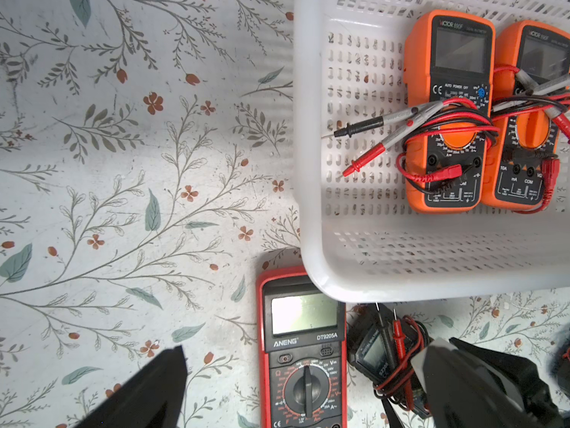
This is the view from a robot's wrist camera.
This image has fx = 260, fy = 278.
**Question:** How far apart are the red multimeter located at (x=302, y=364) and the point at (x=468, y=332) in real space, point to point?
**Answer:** 218mm.

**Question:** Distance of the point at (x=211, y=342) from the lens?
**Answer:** 256mm.

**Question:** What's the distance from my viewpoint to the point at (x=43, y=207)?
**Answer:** 228mm.

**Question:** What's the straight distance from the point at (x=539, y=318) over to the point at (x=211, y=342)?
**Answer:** 414mm.

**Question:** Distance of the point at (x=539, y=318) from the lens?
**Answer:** 317mm.

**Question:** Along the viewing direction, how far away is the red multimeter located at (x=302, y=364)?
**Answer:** 241mm.

